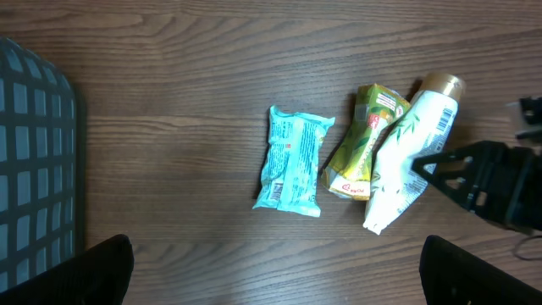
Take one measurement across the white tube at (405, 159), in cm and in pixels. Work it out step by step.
Real size ≈ 19.8 cm
Endpoints: (375, 232), (442, 74)
Size in the image = √((442 − 375)² + (232 − 74)²) = 172 px
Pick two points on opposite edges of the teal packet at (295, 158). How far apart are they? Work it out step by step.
Real size ≈ 11.8 cm
Endpoints: (287, 210), (303, 114)
Size in the image = √((303 − 287)² + (210 − 114)²) = 97 px
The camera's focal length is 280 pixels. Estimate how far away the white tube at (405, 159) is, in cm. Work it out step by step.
Distance from the camera = focal length × real size / size in the image = 280 × 19.8 / 172 = 32.2 cm
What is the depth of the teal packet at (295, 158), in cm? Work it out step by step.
Distance from the camera = focal length × real size / size in the image = 280 × 11.8 / 97 = 34.1 cm
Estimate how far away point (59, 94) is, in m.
0.265
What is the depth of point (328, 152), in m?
0.358
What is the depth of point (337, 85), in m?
0.354
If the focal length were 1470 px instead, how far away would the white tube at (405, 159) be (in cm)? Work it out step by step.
Distance from the camera = focal length × real size / size in the image = 1470 × 19.8 / 172 = 169.2 cm
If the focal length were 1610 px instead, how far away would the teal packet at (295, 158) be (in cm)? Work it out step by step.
Distance from the camera = focal length × real size / size in the image = 1610 × 11.8 / 97 = 195.9 cm
